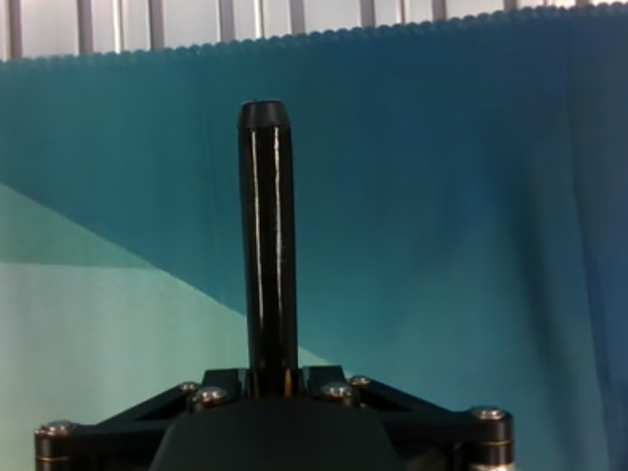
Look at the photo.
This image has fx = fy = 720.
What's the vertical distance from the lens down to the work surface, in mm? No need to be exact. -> It's 395 millimetres up.
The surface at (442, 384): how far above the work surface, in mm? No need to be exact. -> Its height is 0 millimetres.
